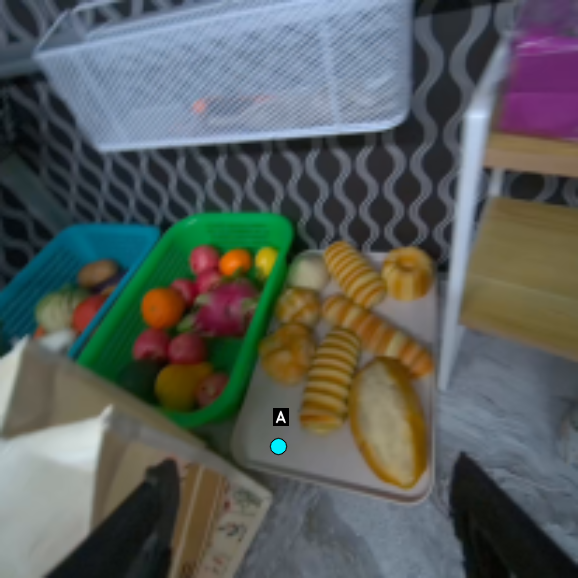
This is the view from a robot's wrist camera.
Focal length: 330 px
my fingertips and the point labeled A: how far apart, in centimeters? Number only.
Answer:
39.1
